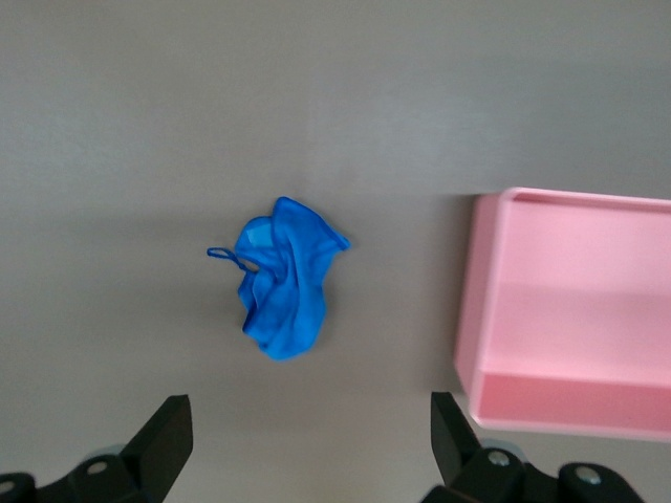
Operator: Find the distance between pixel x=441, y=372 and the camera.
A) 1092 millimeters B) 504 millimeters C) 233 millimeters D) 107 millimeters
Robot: B
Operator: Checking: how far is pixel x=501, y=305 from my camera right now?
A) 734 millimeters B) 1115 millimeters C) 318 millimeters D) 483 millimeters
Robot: D
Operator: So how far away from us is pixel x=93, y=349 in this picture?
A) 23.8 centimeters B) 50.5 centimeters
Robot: B
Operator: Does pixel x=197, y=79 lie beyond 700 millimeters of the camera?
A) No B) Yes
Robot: A
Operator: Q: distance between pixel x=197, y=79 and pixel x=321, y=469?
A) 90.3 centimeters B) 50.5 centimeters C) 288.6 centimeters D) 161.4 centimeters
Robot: B
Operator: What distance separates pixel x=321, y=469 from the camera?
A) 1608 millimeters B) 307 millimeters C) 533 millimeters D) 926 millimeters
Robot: C
